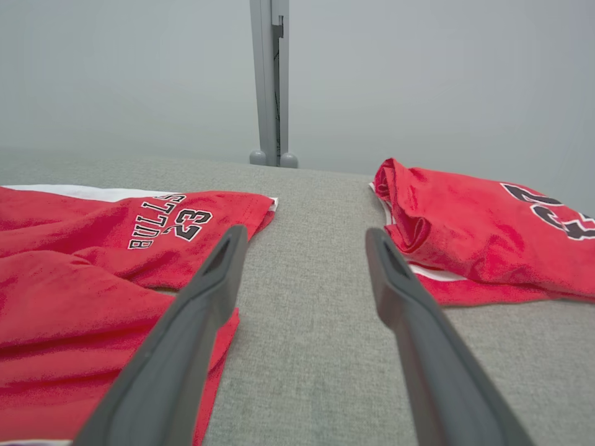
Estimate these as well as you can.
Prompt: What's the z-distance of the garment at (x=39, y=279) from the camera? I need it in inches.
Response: 7.0in

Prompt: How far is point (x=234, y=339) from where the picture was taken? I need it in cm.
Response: 19.1cm

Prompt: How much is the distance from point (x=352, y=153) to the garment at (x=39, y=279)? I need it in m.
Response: 0.570m

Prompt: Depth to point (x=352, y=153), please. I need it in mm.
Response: 647mm

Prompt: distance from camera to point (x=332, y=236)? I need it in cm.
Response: 27.2cm

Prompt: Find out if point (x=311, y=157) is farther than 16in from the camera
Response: yes

